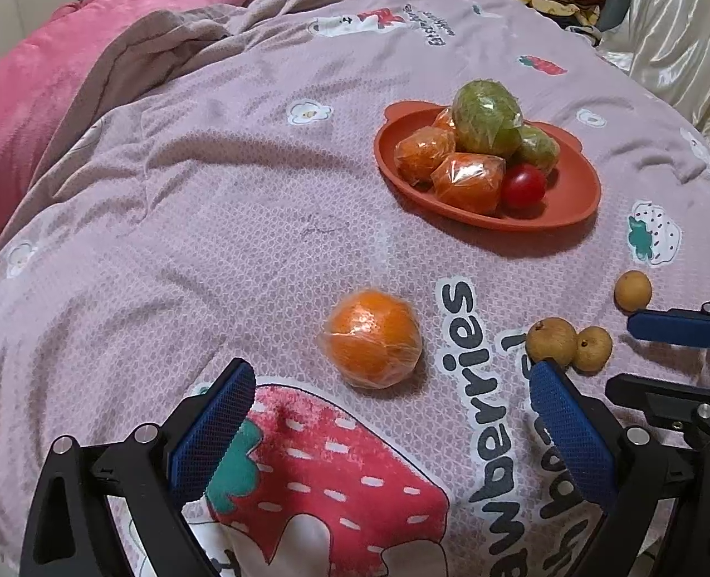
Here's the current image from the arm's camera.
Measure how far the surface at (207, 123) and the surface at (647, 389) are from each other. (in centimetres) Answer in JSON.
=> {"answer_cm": 30.2}
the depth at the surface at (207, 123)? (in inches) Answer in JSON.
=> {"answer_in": 8.3}
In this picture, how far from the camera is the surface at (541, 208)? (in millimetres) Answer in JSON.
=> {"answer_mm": 201}
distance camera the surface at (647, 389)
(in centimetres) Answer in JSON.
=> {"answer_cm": 9.9}
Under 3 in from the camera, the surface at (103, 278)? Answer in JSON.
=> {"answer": false}
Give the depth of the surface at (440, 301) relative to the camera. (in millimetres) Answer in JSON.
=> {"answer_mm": 166}
